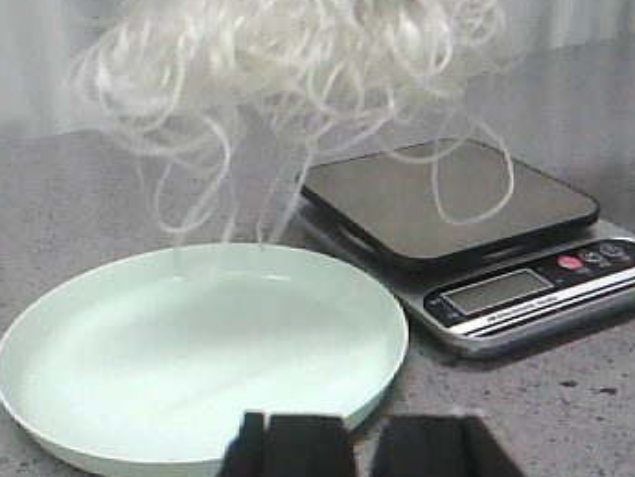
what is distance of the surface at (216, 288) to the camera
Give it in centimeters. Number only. 49
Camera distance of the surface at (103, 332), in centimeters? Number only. 45
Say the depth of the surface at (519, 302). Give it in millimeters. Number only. 429
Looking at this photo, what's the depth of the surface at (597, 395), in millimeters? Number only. 395
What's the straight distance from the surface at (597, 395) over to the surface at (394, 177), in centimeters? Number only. 20
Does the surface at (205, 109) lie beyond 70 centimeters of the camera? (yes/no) No.
